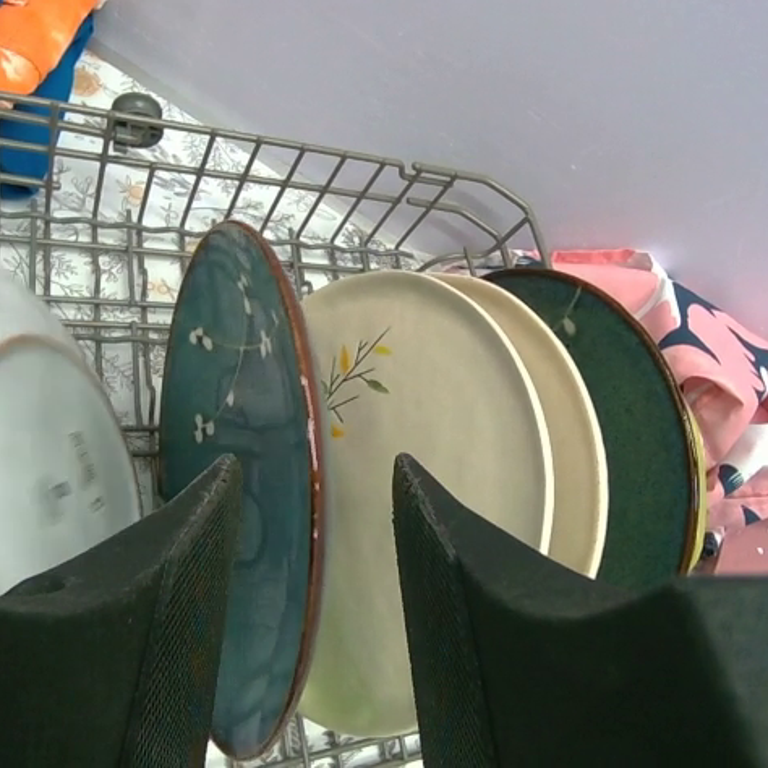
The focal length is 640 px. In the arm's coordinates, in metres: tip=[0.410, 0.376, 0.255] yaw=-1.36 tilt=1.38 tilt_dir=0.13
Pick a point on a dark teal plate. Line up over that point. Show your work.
Dark teal plate: pixel (261, 407)
Spot straight below the gripper: (162, 612)
Offset right in the picture ≈ 0.002 m
Offset up in the picture ≈ 0.042 m
Picture right, in the arm's axes = (cos(yaw), sin(yaw)) = (cos(-1.36), sin(-1.36)) = (0.209, -0.978)
Picture up, in the arm's axes = (-sin(yaw), cos(yaw)) = (0.978, 0.209)
Move = offset right * picture right + offset up * picture up = 0.002 * (0.209, -0.978) + 0.042 * (0.978, 0.209) = (0.041, 0.007) m
Goal = tip + move = (0.410, 0.376) + (0.041, 0.007) = (0.451, 0.383) m
Distance to move = sqrt(0.041^2 + 0.007^2) = 0.042 m
Lined up before the move (within 0.02 m)? 0.042 >= 0.02, so no
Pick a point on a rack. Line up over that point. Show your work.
Rack: pixel (120, 253)
Spot straight below the gripper: (162, 612)
Offset right in the picture ≈ -0.054 m
Offset up in the picture ≈ 0.222 m
Picture right, in the arm's axes = (cos(yaw), sin(yaw)) = (cos(-1.36), sin(-1.36)) = (0.209, -0.978)
Picture up, in the arm's axes = (-sin(yaw), cos(yaw)) = (0.978, 0.209)
Move = offset right * picture right + offset up * picture up = -0.054 * (0.209, -0.978) + 0.222 * (0.978, 0.209) = (0.206, 0.099) m
Goal = tip + move = (0.410, 0.376) + (0.206, 0.099) = (0.616, 0.475) m
Distance to move = sqrt(0.206^2 + 0.099^2) = 0.229 m
Lined up before the move (within 0.02 m)? 0.229 >= 0.02, so no
